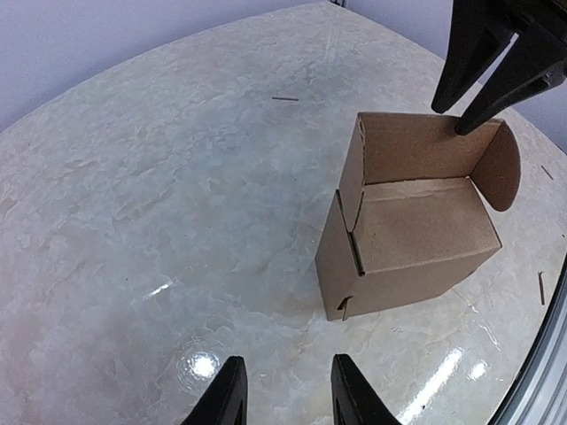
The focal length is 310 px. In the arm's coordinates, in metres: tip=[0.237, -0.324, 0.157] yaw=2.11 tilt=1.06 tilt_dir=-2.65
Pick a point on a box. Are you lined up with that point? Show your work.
Box: at (408, 230)
Spot straight below the gripper: (273, 388)
Gap right in the picture ≈ 0.078 m
Gap up in the picture ≈ 0.079 m
Picture right, in the arm's axes = (cos(yaw), sin(yaw)) = (cos(2.11), sin(2.11)) = (-0.513, 0.858)
Picture up, in the arm's axes = (-sin(yaw), cos(yaw)) = (-0.858, -0.513)
Move = gap right × picture right + gap up × picture up = 0.078 × (-0.513, 0.858) + 0.079 × (-0.858, -0.513) = (-0.108, 0.026) m
Target = tip + move = (0.237, -0.324) + (-0.108, 0.026) = (0.129, -0.298) m
Length of the move = √((-0.108)² + 0.026²) = 0.111 m
Lined up (within 0.02 m)? 0.111 ≥ 0.02, so no
